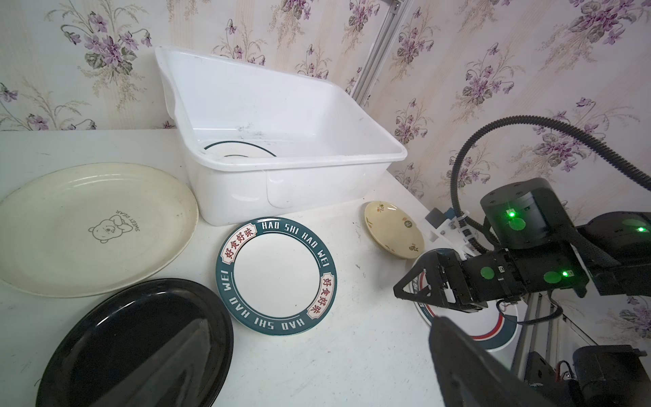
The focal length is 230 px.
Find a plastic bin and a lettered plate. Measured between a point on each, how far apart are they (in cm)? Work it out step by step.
Plastic bin: pixel (283, 147), depth ≈ 58.8 cm
Lettered plate: pixel (274, 272), depth ≈ 34.8 cm
Offset in the image plane ≈ 23.1 cm
Depth offset = 58.8 − 34.8 = 24.0 cm
Straight-line distance = √(offset in the image plane² + depth offset²) = √(23.1² + 24.0²) = 33.3 cm
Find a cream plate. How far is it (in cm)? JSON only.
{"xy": [98, 224], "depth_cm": 30.0}
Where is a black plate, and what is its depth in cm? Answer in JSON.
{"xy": [132, 324], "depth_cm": 24.3}
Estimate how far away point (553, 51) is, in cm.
49.4
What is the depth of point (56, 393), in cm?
18.8
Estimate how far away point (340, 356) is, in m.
0.31
